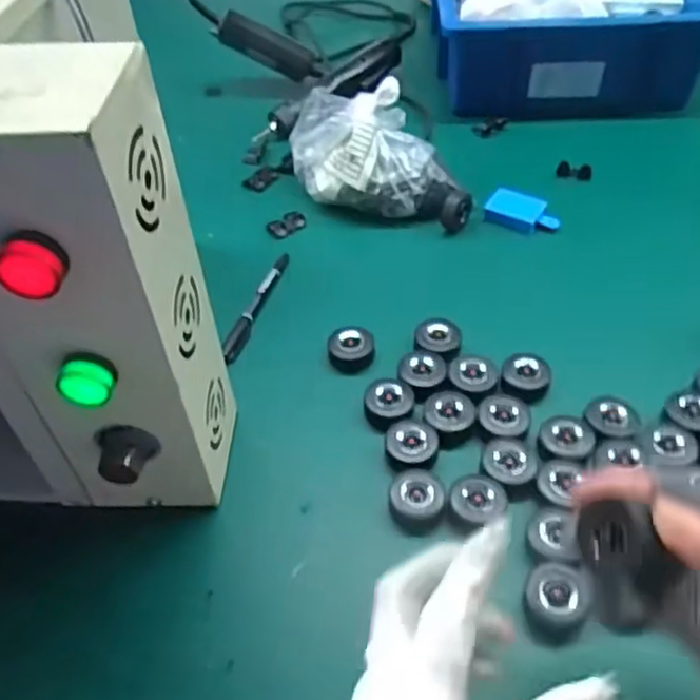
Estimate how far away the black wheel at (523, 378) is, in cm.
52.1
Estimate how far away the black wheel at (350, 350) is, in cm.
54.9
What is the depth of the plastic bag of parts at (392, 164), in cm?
67.0
